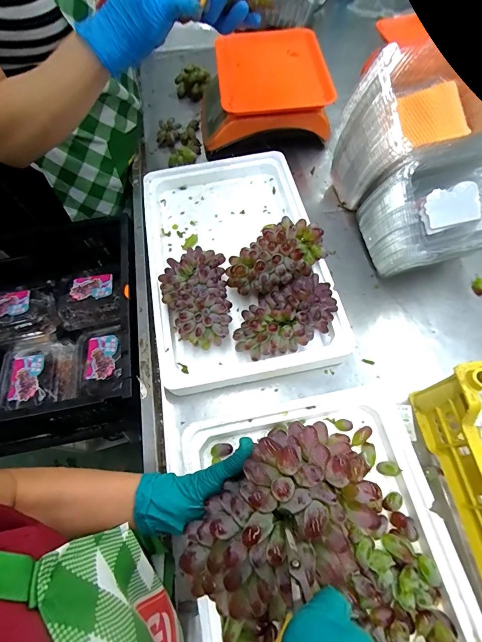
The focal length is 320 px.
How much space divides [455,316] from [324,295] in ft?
0.917

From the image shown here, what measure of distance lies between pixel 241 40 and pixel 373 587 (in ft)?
3.471

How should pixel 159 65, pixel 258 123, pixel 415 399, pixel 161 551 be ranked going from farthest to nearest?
1. pixel 159 65
2. pixel 258 123
3. pixel 415 399
4. pixel 161 551

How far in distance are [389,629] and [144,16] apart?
2.528ft

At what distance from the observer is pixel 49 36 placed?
1.664 ft

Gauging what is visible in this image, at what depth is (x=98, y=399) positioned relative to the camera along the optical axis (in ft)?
1.627

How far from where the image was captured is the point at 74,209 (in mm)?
758

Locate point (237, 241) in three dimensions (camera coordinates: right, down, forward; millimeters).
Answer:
(-7, -164, 657)

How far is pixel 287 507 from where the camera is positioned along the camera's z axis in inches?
10.17

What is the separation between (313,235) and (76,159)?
0.524 m

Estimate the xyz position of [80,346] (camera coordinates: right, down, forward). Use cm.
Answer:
(-36.6, 5.8, 72.9)

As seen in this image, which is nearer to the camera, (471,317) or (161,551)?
(161,551)

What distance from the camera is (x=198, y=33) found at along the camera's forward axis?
3.660ft

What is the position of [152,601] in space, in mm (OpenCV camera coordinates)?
(-76, 242, 276)

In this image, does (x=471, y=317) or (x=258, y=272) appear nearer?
(x=258, y=272)

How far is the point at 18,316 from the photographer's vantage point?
0.748m

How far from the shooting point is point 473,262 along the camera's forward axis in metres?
0.606

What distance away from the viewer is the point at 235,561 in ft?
0.811

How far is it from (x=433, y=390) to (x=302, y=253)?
273mm

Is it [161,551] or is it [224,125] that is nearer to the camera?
[161,551]

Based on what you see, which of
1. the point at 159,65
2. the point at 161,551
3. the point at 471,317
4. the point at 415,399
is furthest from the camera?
the point at 159,65

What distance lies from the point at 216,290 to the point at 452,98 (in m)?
0.483

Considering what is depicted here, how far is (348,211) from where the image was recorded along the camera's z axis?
0.700m
